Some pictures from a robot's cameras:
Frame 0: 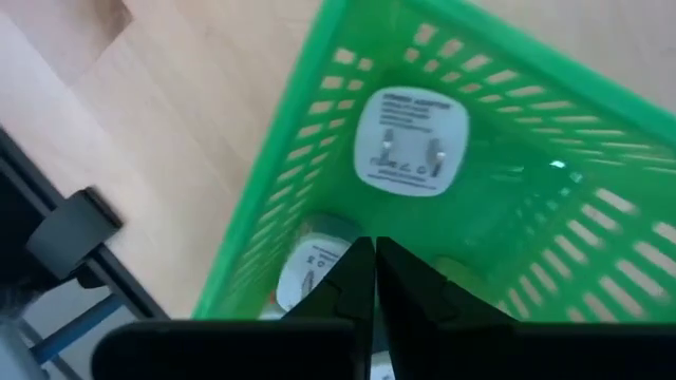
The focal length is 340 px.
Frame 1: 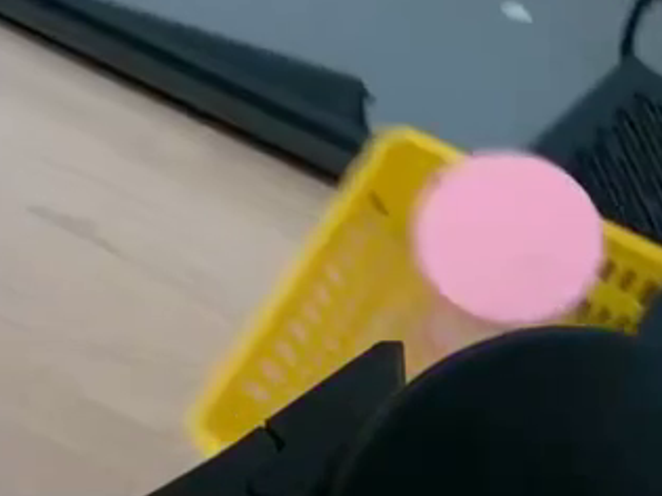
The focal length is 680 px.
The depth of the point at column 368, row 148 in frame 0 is 9.3 centimetres.
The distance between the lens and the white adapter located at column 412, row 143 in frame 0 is 9.1 centimetres.
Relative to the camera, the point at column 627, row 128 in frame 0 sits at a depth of 6.9 centimetres.
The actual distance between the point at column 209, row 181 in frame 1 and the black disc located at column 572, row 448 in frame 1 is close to 23.6 centimetres.
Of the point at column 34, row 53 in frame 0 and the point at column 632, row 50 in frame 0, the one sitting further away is the point at column 34, row 53 in frame 0.
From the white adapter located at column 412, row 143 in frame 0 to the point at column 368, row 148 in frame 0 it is 1.2 centimetres.
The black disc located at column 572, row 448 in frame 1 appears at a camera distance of 5.8 centimetres.
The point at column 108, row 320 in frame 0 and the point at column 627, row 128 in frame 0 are 23.7 centimetres apart.
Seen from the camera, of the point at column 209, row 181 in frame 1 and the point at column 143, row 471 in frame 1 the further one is the point at column 209, row 181 in frame 1.
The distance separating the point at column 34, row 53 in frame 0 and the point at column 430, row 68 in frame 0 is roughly 16.5 centimetres.
